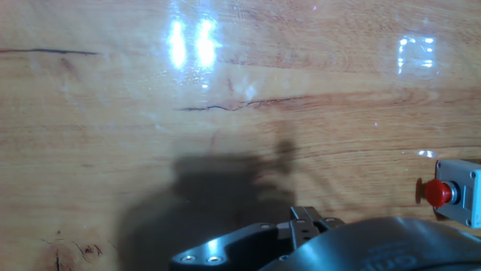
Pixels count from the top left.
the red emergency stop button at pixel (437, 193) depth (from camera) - 42.8 centimetres
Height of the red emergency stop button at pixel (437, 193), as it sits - 4.8 centimetres
